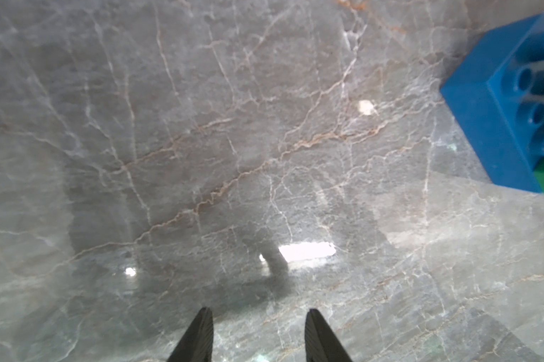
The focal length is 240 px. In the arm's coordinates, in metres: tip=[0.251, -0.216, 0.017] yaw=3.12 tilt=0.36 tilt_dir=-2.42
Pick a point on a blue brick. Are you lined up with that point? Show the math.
Blue brick: pixel (496, 91)
Going straight down, the gripper lands at: (249, 306)
Offset right in the image ≈ 0.090 m
Offset up in the image ≈ 0.084 m
Image right, in the arm's axes = (cos(yaw), sin(yaw)) = (cos(3.12), sin(3.12)) = (-1.000, 0.022)
Image up, in the arm's axes = (-sin(yaw), cos(yaw)) = (-0.022, -1.000)
Move = offset right * image right + offset up * image up = 0.090 * (-1.000, 0.022) + 0.084 * (-0.022, -1.000) = (-0.092, -0.082) m
Goal = tip + move = (0.251, -0.216) + (-0.092, -0.082) = (0.159, -0.298) m
Length of the move = sqrt((-0.092)^2 + (-0.082)^2) = 0.123 m
Lined up (within 0.02 m)? 0.123 >= 0.02, so no
